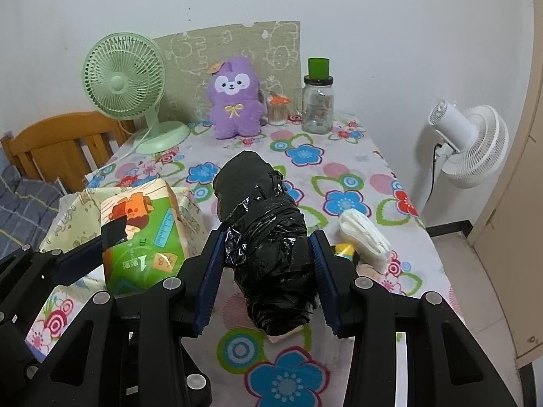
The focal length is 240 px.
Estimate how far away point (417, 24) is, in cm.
52.5
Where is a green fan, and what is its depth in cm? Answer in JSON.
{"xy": [123, 67], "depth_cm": 41.6}
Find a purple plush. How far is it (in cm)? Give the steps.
Position in the image: (237, 111)
Opposite edges: (210, 101), (257, 94)
Size in pixels = sqrt((257 - 210)^2 + (101 - 94)^2) = 48 px
Actual size ≈ 12.3 cm
Distance = focal length * actual size / size in pixels = 240 * 12.3 / 48 = 61.5 cm
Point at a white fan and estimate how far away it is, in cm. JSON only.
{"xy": [469, 150], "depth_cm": 53.0}
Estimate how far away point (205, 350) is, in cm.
21.2
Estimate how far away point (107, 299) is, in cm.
6.3
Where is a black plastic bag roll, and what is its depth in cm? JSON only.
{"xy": [267, 253], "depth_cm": 10.5}
